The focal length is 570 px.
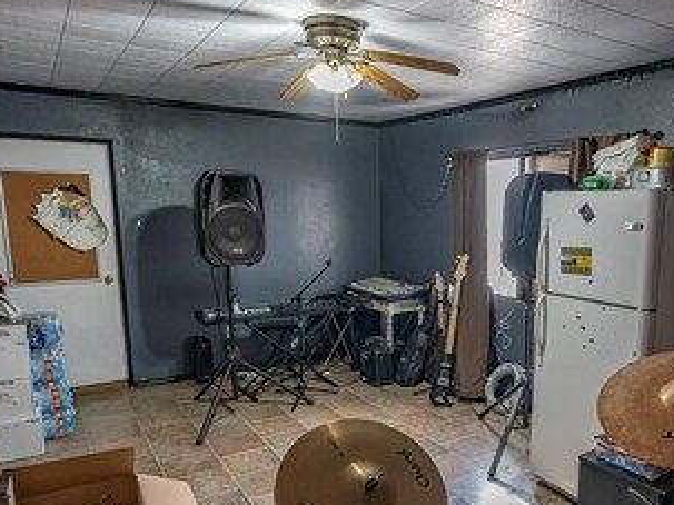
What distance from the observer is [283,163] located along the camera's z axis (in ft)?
18.5

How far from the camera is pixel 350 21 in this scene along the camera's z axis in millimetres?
2607

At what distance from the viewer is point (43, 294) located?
16.6 feet

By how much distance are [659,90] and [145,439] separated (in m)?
3.88

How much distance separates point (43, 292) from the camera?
5049 mm

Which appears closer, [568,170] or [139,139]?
[568,170]

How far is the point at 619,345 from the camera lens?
8.11ft

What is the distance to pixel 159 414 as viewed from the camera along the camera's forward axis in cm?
454

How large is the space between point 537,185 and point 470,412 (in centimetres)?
181

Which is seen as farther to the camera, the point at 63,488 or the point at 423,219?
the point at 423,219

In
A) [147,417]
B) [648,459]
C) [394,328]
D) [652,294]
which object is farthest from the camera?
[394,328]

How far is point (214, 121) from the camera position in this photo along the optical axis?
5.38 metres

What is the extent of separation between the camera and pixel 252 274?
18.1ft

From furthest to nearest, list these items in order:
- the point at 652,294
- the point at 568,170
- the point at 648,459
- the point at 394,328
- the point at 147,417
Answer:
the point at 394,328 → the point at 147,417 → the point at 568,170 → the point at 652,294 → the point at 648,459

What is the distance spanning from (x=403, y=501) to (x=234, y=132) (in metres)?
4.61

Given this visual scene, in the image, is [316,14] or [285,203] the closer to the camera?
[316,14]

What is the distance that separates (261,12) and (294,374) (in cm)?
324

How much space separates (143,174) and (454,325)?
9.25ft

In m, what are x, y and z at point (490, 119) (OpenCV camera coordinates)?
(1.23, -1.05, 4.43)

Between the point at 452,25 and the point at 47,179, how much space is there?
3596 millimetres

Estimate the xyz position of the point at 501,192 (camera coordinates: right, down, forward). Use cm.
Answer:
(136, -49, 451)

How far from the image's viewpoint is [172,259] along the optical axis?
5.34m

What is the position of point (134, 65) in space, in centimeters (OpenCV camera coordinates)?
(-112, -109, 390)
